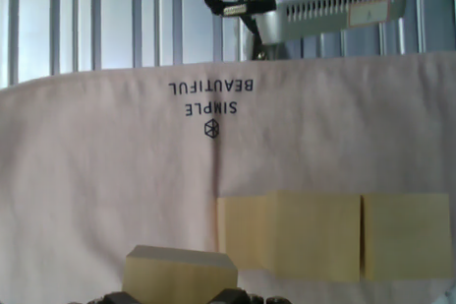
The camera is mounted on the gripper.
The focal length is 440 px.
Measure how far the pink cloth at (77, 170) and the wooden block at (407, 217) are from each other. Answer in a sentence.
The 3D distance between the pink cloth at (77, 170) and the wooden block at (407, 217) comes to 285mm.

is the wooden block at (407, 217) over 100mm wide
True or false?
False

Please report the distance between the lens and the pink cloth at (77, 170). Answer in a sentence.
The camera is separated from the pink cloth at (77, 170) by 427mm.

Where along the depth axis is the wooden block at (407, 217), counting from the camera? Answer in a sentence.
The camera's distance to the wooden block at (407, 217) comes out to 311mm.

